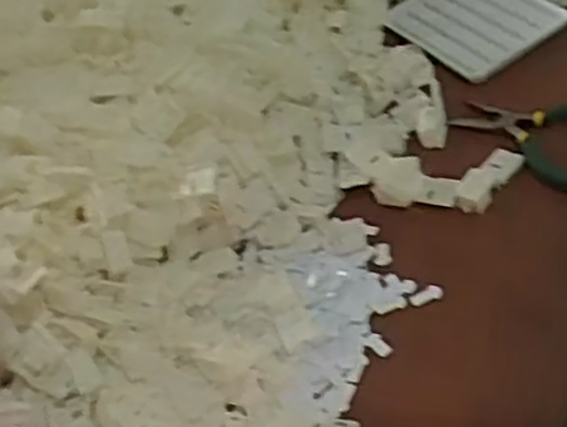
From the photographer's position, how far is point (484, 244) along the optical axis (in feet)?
1.637

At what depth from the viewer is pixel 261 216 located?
0.548 m

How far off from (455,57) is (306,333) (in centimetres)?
27.6

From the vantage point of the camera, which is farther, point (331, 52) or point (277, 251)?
point (331, 52)

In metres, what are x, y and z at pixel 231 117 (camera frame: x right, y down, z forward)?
(-0.033, -0.063, 0.577)

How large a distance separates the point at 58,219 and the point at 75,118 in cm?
7.0

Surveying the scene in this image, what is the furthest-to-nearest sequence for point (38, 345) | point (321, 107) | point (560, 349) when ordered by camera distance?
point (321, 107)
point (38, 345)
point (560, 349)

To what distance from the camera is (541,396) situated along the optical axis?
423 millimetres

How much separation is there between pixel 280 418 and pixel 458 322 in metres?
0.112

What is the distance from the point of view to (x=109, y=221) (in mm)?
504

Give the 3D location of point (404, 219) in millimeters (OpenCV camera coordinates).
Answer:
(76, 3, 532)

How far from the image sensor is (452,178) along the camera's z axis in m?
0.531

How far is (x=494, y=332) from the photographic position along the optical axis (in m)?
0.457

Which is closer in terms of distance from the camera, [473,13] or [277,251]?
[277,251]

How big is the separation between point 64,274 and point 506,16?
370 mm

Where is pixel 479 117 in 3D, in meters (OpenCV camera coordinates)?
(0.135, -0.066, 0.577)

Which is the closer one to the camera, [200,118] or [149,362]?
[149,362]

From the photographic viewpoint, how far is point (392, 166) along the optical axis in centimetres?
54.4

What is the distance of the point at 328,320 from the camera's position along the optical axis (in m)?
0.481

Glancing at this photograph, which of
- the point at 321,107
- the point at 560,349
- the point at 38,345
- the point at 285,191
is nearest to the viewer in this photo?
the point at 560,349

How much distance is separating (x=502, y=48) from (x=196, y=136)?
23.5 cm

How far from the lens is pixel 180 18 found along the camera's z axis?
0.618 metres

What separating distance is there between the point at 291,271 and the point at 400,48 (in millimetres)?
226
